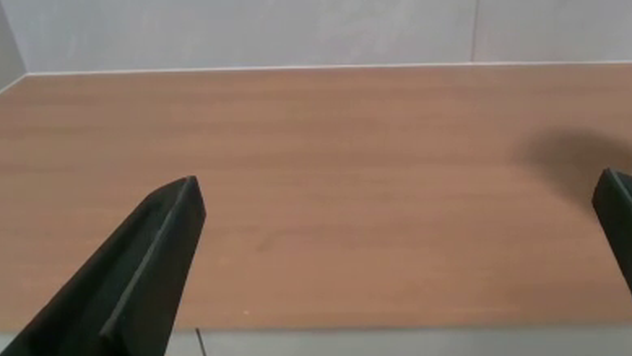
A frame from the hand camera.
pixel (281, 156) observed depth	26.1 inches
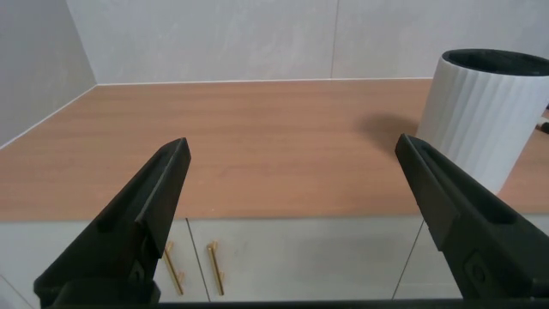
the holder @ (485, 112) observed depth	14.7 inches
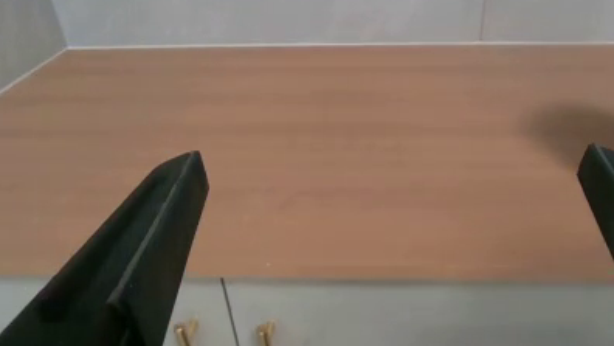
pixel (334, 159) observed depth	23.6 inches
